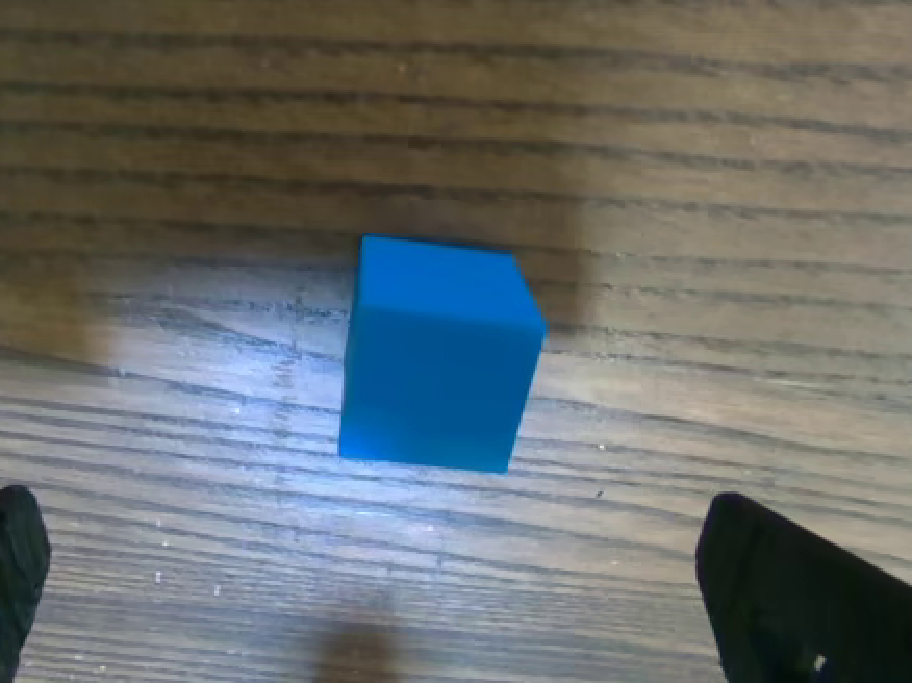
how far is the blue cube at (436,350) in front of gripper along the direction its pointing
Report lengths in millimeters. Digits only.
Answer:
8
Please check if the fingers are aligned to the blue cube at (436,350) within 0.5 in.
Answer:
No.
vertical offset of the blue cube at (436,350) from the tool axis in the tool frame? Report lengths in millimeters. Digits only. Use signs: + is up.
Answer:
25
